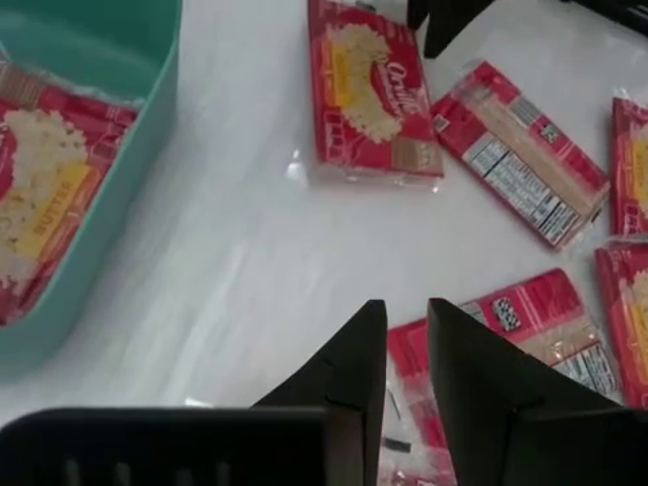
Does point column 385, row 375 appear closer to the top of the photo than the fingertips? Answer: No
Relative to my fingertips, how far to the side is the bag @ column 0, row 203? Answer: Left 225 millimeters
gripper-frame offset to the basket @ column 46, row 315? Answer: Left 163 millimeters, then down 45 millimeters, then forward 85 millimeters
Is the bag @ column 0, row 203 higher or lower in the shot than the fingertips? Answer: Higher
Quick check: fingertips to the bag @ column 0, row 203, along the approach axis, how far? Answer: Around 149 millimeters
